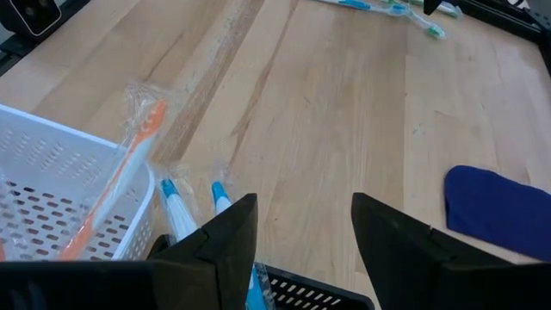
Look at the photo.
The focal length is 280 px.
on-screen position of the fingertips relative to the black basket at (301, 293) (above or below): Above
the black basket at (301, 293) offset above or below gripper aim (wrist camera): 10.5 cm down
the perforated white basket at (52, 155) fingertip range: 18.0 cm
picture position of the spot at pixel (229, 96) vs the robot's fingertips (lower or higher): Higher
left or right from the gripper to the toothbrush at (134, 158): Left
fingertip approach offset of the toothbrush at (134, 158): 5.2 cm
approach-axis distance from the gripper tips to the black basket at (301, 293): 5.4 cm
